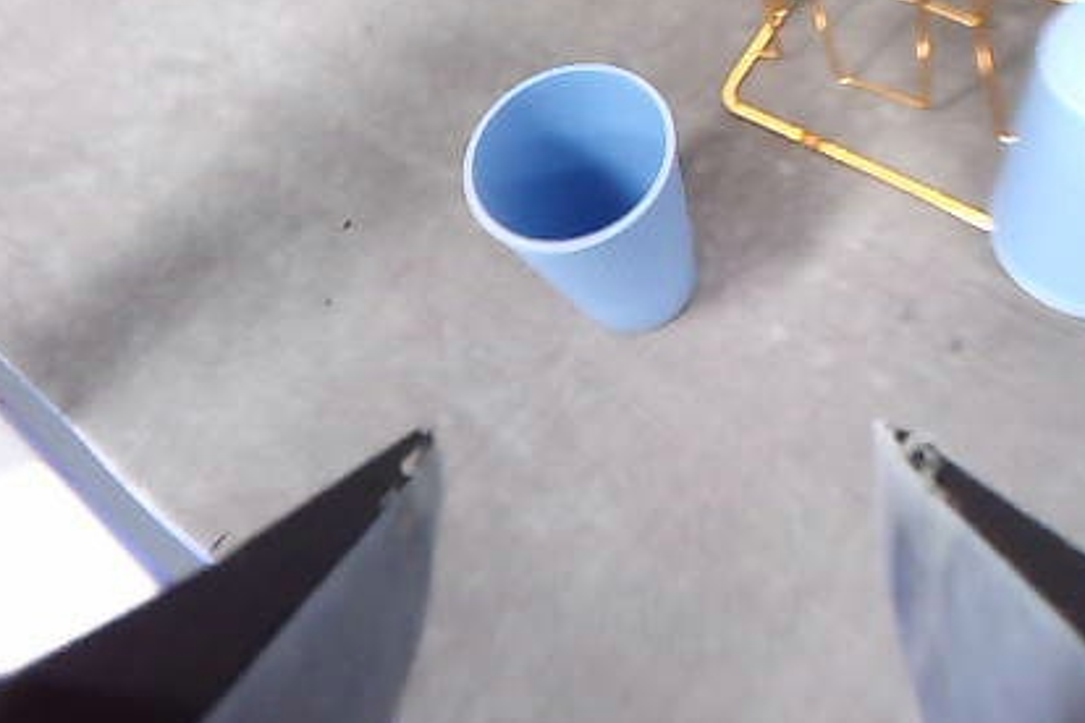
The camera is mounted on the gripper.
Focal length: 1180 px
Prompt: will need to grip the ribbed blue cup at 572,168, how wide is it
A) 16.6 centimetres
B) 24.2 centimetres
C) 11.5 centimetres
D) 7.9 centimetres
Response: D)

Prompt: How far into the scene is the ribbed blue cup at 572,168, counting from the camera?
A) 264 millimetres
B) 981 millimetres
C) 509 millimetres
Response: C)

